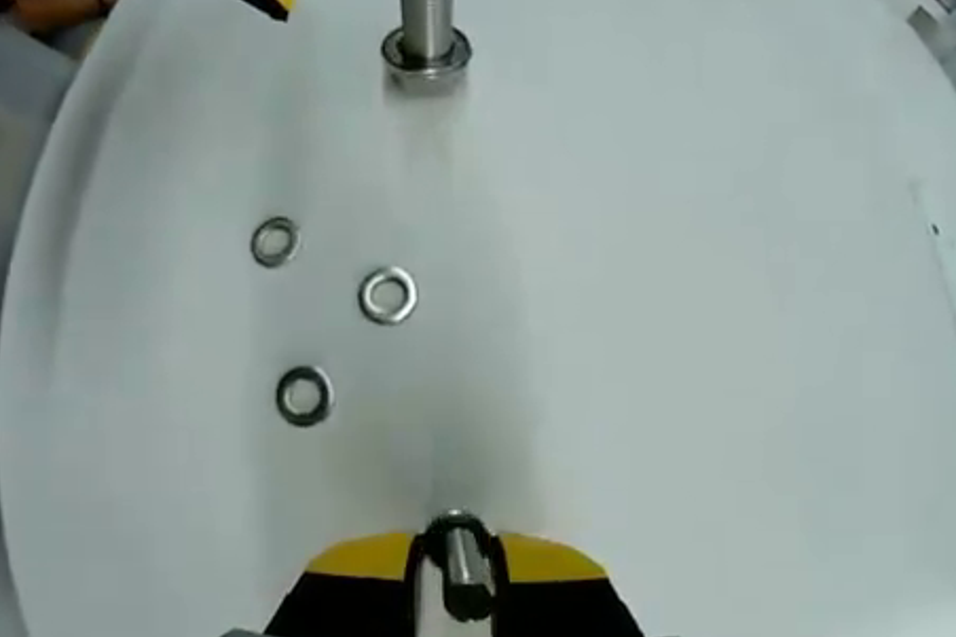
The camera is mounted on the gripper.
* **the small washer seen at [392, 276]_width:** 1.9 cm
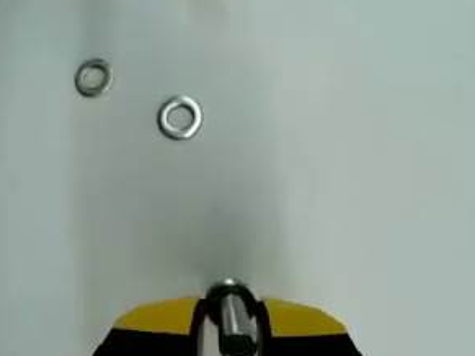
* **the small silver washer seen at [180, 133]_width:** 1.8 cm
